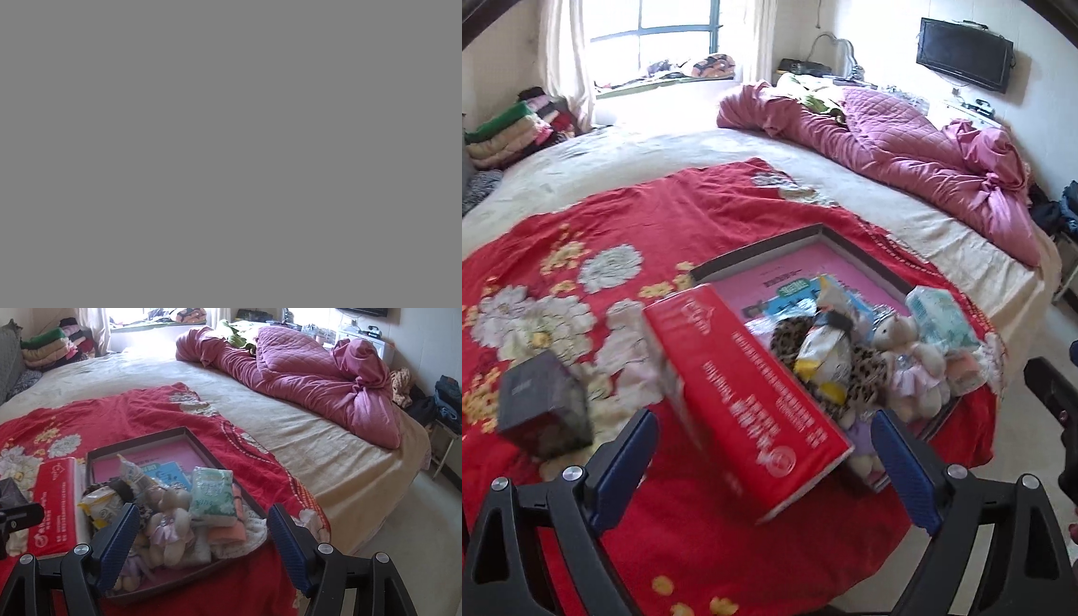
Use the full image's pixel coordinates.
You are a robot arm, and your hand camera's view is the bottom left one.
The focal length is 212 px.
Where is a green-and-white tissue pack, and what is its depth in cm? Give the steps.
Pixel: (211, 491)
Opposite edges: (191, 496), (234, 499)
Apparent size = √((234 − 191)² + (499 − 496)²) = 43 px
Actual size ≈ 4.8 cm
Distance from the camera = focal length × actual size / apparent size = 212 × 4.8 / 43 = 23.7 cm
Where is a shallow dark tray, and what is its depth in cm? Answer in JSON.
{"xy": [199, 448], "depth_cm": 42.7}
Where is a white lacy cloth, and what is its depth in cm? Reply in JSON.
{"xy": [253, 532], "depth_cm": 23.4}
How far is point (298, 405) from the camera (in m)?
0.670
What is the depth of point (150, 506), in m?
0.279
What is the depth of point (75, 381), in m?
0.987
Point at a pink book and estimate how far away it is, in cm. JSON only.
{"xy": [172, 457], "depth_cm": 42.5}
